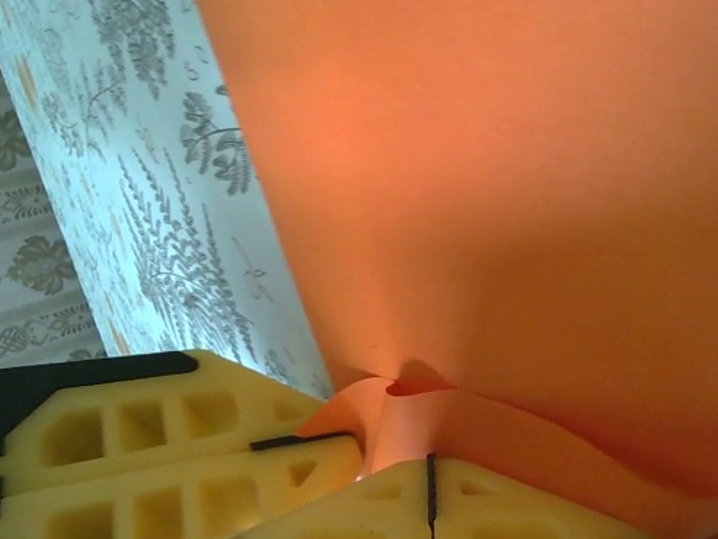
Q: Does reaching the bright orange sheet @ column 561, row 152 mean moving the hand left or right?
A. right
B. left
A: A. right
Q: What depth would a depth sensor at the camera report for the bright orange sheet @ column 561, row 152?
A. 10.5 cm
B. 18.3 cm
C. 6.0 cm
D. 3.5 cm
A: C. 6.0 cm
